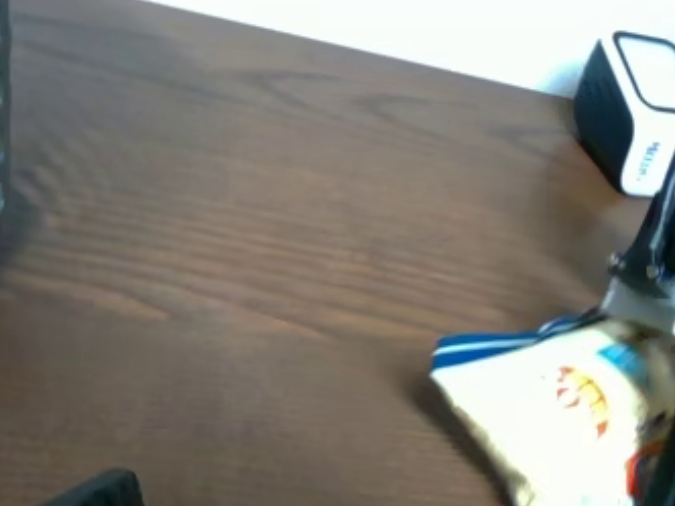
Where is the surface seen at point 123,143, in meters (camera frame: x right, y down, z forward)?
(-0.119, -0.062, 0.404)

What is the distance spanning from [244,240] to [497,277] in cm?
14.1

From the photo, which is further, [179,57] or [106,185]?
[179,57]

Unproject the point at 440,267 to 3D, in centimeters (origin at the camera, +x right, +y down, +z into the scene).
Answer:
(5.9, 0.8, 37.1)

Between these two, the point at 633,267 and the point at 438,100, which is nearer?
the point at 633,267

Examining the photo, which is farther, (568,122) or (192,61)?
(568,122)

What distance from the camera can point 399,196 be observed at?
16.42 inches

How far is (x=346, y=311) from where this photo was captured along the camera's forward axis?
33.1cm

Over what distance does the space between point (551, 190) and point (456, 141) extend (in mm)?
79

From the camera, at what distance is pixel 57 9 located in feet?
1.690

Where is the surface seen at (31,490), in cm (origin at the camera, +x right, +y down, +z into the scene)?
(-10.1, 8.1, 24.0)

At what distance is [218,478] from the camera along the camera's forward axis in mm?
253

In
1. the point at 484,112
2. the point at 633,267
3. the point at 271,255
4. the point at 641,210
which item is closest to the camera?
the point at 633,267

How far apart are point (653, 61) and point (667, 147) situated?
77 millimetres

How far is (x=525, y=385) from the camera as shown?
269mm

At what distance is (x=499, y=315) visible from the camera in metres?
0.348

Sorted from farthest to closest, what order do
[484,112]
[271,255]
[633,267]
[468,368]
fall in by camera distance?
[484,112], [271,255], [468,368], [633,267]

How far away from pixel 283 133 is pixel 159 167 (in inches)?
3.51

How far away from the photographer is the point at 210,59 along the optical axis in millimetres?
503

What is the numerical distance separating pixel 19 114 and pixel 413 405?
27.7cm

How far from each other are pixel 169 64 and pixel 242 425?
0.993 feet

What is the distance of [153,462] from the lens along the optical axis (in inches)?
10.03

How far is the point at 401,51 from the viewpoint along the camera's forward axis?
575mm
